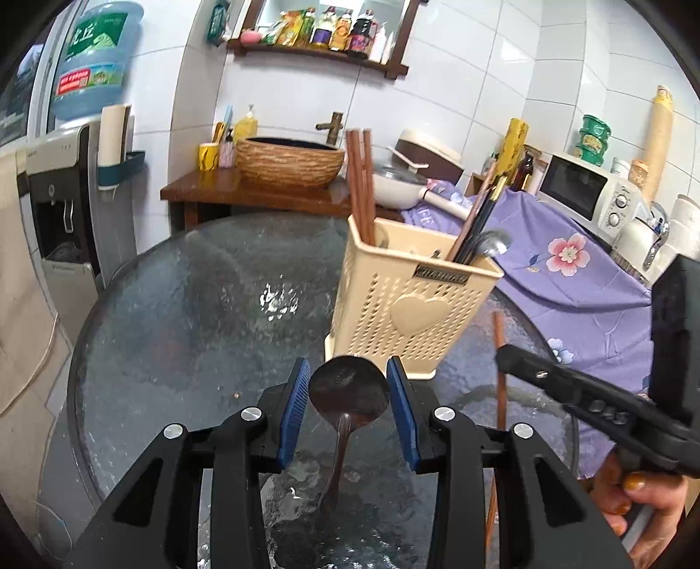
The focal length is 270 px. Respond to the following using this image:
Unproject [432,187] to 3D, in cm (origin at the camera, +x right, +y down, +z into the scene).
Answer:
(29.5, -37.7, 86.6)

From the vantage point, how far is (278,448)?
65mm

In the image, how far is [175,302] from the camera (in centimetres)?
30.7

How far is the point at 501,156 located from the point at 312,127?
89.1 cm

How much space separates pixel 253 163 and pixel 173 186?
0.277 metres

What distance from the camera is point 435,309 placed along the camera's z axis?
0.233m

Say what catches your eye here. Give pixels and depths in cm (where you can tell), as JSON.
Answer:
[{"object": "microwave", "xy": [591, 193]}, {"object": "woven basin", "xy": [289, 162], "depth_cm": 70.2}, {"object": "round glass table", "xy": [184, 315]}, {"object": "purple floral cloth", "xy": [569, 272], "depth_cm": 62.4}, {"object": "metal spoon", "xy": [492, 247], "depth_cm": 24.8}, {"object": "cream perforated utensil holder", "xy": [411, 302], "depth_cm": 22.5}]

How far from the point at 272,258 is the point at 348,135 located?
0.290 m

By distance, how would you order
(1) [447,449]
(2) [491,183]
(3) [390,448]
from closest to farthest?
(1) [447,449] → (3) [390,448] → (2) [491,183]

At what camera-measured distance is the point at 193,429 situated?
0.189 metres

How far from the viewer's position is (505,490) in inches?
1.97

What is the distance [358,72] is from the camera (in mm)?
865

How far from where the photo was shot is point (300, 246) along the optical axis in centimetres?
50.7

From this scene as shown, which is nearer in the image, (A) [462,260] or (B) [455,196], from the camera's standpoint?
(A) [462,260]

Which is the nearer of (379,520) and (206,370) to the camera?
(379,520)

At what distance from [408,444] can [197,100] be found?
3.691ft

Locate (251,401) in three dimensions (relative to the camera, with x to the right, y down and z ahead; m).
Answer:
(-0.094, 0.103, 0.232)

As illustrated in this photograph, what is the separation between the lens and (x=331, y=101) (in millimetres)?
939
